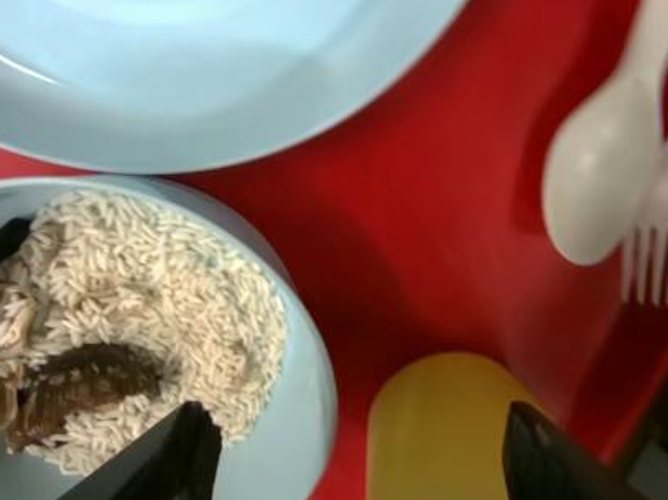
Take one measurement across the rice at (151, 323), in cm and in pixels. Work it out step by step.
Real size ~ 7.5 cm
Endpoints: (27, 340), (283, 306)
Size in pixels = sqrt((283 - 27)**2 + (340 - 306)**2) = 258 px
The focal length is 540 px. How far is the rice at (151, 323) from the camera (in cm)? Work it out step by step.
Depth = focal length * real size / size in pixels = 540 * 7.5 / 258 = 15.7 cm
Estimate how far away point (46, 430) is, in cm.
15.9
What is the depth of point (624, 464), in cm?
20.9
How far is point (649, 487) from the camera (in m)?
0.210
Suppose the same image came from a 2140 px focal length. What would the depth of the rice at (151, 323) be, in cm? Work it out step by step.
Depth = focal length * real size / size in pixels = 2140 * 7.5 / 258 = 62.2 cm
